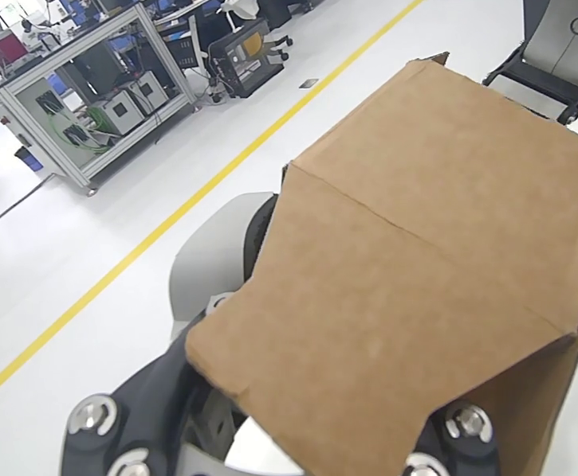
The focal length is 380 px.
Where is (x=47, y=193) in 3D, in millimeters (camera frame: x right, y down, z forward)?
(-2156, -401, 3288)

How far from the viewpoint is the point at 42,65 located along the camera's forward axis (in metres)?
2.417

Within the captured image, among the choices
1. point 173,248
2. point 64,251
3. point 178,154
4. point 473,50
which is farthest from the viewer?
point 178,154

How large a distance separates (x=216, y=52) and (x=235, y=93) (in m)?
0.326

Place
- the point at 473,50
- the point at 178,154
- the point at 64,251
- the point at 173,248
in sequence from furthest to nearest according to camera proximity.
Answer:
the point at 178,154
the point at 64,251
the point at 473,50
the point at 173,248

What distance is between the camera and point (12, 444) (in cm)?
144.9

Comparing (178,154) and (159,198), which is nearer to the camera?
(159,198)

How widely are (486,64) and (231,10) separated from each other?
204.1cm

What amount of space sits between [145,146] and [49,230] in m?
0.974

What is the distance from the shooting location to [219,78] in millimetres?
2953

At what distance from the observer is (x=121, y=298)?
1.806m

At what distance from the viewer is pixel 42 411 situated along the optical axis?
59.57 inches

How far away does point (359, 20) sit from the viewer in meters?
3.223

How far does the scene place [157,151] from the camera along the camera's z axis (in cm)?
290.5

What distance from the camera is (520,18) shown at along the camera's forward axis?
2191 mm

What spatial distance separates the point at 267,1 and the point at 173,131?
1937 millimetres

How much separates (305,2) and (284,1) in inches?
10.02

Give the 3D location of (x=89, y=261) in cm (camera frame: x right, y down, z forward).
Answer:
(-115.2, 13.6, 215.9)

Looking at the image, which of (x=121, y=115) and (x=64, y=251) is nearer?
(x=64, y=251)

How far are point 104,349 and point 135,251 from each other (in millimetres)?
585

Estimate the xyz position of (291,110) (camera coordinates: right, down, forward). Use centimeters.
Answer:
(1.7, -84.2, 249.0)

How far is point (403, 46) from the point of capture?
2.502 meters
